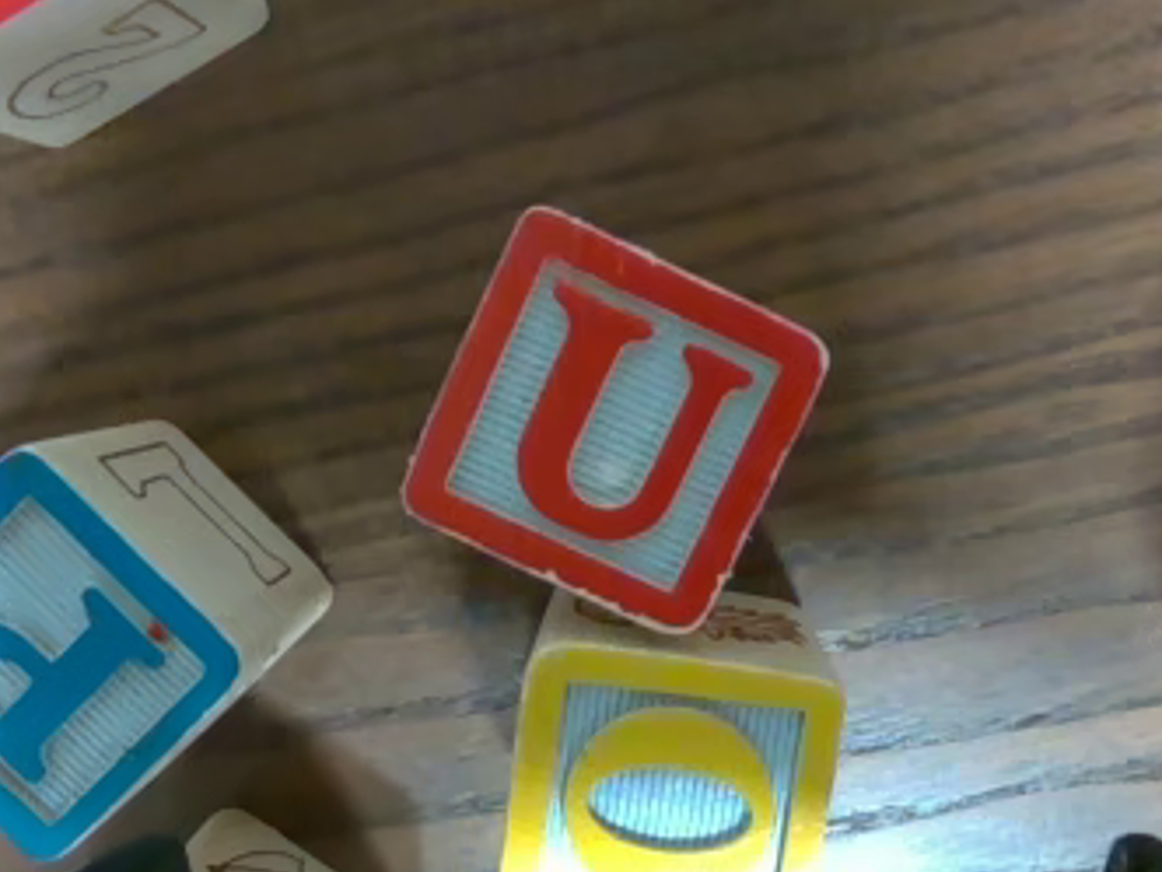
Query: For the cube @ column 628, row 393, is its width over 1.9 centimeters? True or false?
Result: true
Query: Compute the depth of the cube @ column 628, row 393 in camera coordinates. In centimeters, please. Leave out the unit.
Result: 10.0
